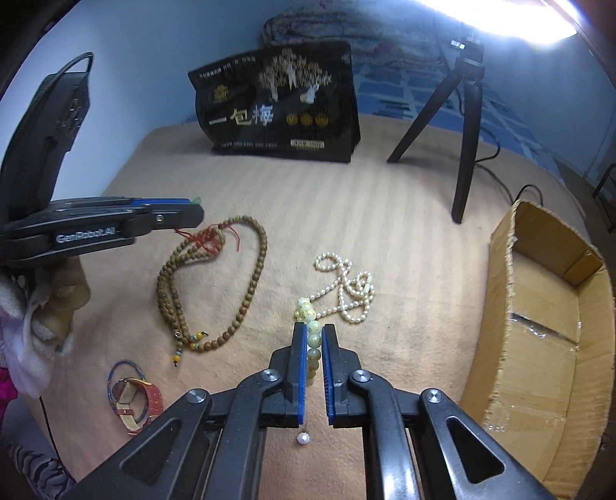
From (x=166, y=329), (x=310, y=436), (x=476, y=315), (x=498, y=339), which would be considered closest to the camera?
(x=498, y=339)

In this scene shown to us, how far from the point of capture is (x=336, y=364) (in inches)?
3.35

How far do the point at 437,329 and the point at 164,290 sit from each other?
0.26 metres

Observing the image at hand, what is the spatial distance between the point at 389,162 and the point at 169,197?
31.6 cm

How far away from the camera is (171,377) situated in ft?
0.56

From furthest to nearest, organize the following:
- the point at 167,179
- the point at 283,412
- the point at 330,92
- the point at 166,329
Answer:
1. the point at 167,179
2. the point at 330,92
3. the point at 166,329
4. the point at 283,412

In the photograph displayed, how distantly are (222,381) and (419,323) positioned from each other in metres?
0.17

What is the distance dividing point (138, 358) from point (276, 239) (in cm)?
19.3

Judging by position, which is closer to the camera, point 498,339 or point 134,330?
point 498,339

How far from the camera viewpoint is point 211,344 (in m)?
0.18

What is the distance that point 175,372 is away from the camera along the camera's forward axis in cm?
17.3

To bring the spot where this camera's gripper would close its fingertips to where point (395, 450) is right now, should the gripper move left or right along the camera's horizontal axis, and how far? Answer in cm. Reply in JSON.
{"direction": "right", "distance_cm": 2.1}

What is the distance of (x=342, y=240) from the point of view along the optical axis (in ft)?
0.73

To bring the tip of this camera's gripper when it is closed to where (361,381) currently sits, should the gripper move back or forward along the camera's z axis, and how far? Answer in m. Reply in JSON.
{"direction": "back", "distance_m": 0.055}

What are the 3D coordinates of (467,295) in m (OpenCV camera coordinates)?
(0.142, 0.025, 0.179)

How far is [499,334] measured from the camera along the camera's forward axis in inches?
4.29

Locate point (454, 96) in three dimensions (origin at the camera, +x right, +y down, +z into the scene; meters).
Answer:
(0.423, -0.499, 0.457)

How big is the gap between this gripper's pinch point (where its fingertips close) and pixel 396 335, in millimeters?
81

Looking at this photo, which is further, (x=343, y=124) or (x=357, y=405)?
(x=343, y=124)

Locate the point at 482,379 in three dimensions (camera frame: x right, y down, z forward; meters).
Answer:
(0.112, 0.073, 0.110)

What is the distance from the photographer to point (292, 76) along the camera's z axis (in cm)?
21.6

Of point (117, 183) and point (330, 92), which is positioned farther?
point (117, 183)

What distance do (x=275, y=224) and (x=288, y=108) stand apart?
15.8cm

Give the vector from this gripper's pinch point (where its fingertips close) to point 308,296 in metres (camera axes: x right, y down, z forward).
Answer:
(-0.002, -0.012, 0.069)

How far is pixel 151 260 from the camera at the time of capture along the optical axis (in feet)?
0.80

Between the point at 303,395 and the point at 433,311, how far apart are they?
0.487 feet

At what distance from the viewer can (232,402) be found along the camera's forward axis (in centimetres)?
6.2
